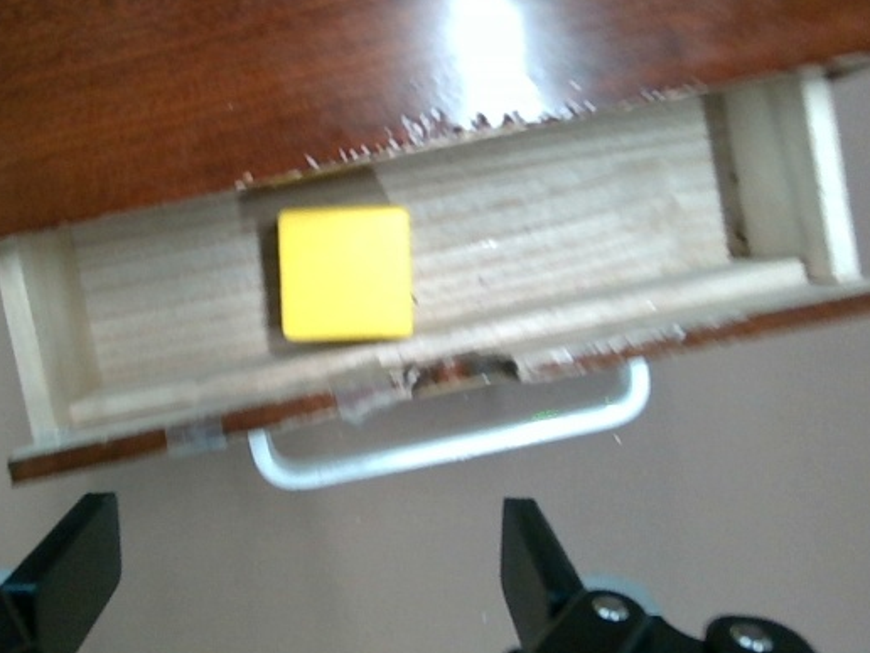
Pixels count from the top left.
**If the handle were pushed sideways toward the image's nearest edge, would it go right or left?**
left

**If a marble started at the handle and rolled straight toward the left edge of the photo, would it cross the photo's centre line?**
no

